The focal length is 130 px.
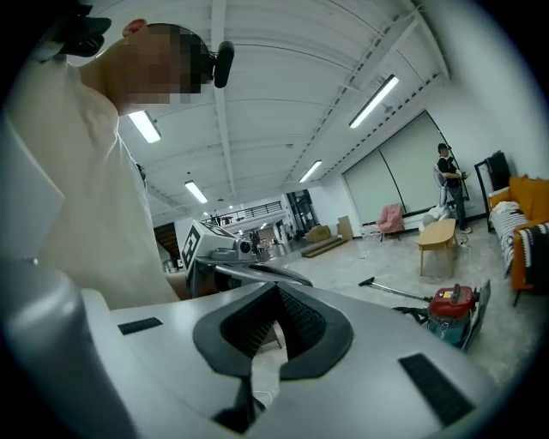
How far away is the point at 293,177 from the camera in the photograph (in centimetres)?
423.3

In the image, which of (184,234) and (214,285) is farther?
(184,234)

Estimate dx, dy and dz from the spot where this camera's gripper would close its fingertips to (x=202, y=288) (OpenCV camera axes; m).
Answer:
(-0.085, 0.035, 0.036)

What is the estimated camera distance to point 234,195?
4.193 m

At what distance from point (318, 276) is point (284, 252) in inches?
119.92

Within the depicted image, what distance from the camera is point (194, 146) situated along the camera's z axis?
1788 mm

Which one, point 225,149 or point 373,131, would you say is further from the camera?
point 373,131

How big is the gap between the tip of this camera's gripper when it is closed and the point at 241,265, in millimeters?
66

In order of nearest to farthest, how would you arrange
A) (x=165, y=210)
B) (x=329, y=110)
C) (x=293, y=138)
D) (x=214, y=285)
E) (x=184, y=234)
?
(x=214, y=285) < (x=329, y=110) < (x=293, y=138) < (x=165, y=210) < (x=184, y=234)

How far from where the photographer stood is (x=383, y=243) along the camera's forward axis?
282.1cm

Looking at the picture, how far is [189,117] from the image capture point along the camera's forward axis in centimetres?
127.0

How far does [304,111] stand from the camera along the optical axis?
1.796 meters

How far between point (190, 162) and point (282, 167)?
237.6 centimetres

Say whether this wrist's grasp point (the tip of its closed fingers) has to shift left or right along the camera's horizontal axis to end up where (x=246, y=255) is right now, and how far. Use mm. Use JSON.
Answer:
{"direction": "left", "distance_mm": 38}

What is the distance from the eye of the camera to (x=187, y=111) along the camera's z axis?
3.824ft

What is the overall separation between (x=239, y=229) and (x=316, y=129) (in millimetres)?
4617

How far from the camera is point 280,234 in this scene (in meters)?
5.927

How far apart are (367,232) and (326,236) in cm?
197.1

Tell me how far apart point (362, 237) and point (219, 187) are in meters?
5.009

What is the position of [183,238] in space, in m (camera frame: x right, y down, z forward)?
(-3.125, 0.642, 3.857)

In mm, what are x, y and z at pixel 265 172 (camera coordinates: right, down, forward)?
(-271, -1324, 3511)

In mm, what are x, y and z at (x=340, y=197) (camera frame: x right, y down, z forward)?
(2655, -901, 4880)

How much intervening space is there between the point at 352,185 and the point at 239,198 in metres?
4.129

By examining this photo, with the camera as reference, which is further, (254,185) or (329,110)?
(254,185)

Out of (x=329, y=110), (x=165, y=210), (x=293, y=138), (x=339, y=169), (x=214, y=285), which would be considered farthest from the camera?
(x=339, y=169)

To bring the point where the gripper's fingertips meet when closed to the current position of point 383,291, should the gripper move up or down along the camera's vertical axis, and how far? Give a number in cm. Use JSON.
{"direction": "down", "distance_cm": 84.8}

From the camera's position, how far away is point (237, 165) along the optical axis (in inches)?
107.63
